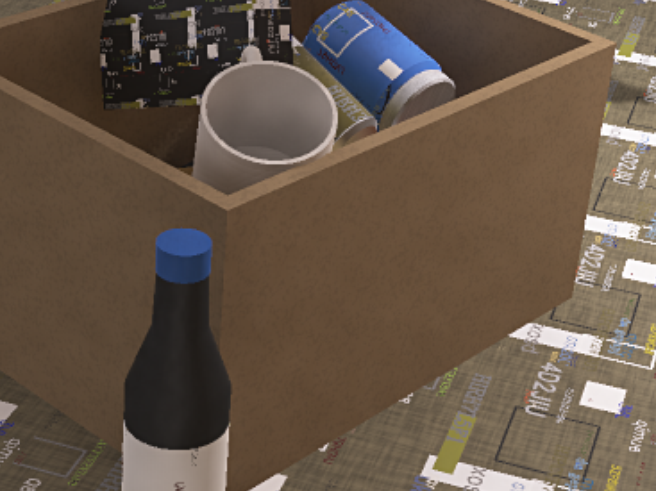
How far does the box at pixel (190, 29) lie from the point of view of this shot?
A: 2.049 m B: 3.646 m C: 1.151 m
C: 1.151 m
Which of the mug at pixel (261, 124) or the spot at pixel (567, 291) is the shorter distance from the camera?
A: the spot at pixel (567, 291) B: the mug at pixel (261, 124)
B: the mug at pixel (261, 124)
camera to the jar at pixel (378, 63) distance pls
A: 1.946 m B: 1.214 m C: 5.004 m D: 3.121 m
B: 1.214 m
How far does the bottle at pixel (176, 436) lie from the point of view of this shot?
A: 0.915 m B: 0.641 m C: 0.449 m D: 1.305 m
A: 0.915 m
